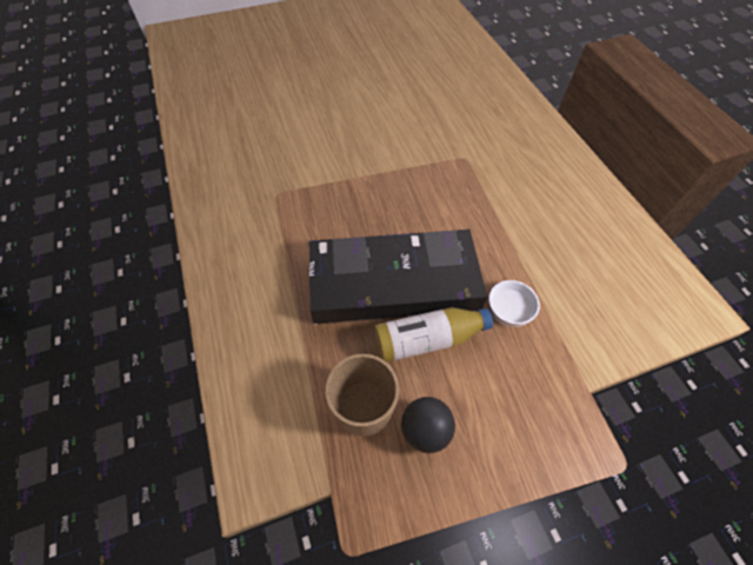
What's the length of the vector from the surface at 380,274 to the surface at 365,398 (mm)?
176
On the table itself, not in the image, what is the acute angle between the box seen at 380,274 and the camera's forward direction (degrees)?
84
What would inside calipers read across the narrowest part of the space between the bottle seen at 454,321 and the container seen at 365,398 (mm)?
21
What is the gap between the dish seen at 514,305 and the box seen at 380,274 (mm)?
9
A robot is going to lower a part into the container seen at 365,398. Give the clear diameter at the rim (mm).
78
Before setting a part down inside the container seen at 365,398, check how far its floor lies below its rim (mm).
81
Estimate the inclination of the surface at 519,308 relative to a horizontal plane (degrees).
0
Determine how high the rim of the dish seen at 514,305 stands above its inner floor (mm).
17
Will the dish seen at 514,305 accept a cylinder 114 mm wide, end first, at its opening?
No
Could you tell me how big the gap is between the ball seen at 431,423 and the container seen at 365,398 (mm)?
12
